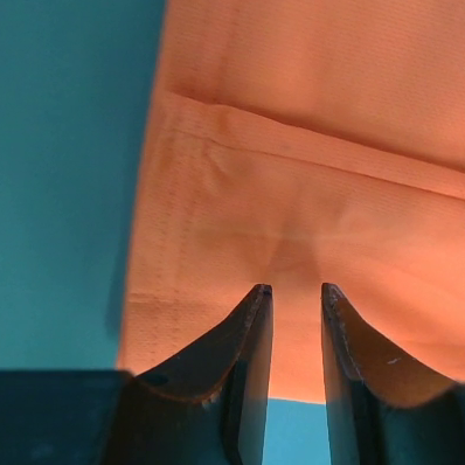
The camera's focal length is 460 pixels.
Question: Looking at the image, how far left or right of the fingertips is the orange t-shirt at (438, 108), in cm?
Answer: The lateral offset of the orange t-shirt at (438, 108) from the gripper fingertips is 4.2 cm to the right.

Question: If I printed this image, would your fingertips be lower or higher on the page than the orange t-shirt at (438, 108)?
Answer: The fingertips are lower in the image.

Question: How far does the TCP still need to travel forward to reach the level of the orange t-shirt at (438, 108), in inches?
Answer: In the pointing direction, the distance still to close between the jaws and the orange t-shirt at (438, 108) is 1.4 in.

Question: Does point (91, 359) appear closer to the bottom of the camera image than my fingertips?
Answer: Yes.

